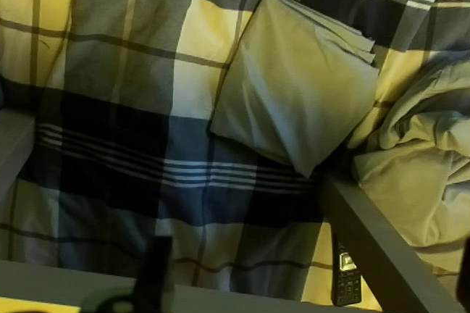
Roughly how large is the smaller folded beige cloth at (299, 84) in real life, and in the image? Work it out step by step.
Real size ≈ 20.1 cm
Edges: (265, 156), (331, 20)
Size in pixels = sqrt((331 - 265)^2 + (156 - 20)^2) = 151 px
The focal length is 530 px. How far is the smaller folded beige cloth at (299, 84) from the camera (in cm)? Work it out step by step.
Depth = focal length * real size / size in pixels = 530 * 20.1 / 151 = 70.5 cm
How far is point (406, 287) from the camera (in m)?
0.57
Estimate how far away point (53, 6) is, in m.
0.66
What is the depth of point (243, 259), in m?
0.85
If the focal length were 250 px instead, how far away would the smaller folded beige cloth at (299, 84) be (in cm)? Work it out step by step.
Depth = focal length * real size / size in pixels = 250 * 20.1 / 151 = 33.3 cm
